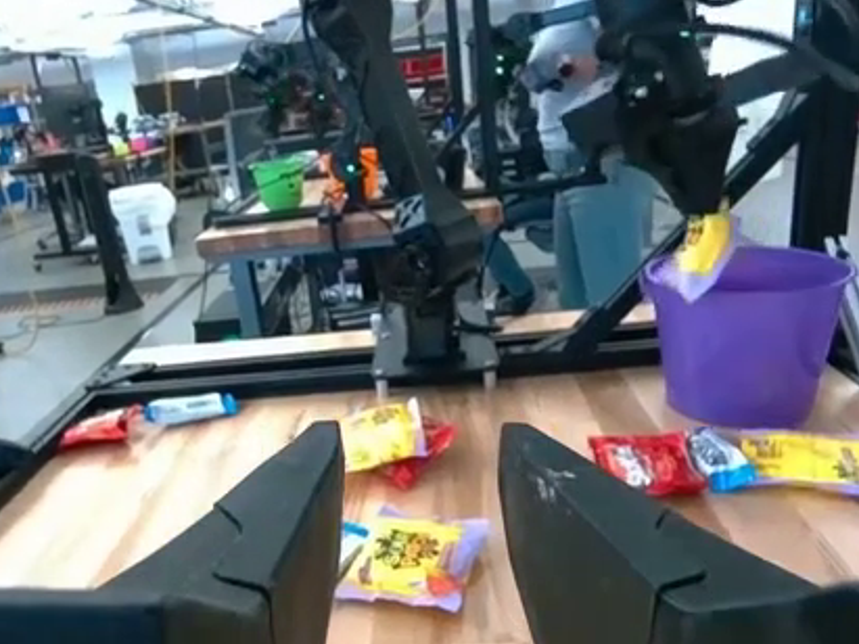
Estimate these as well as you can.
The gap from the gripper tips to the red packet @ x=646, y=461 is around 430 mm.
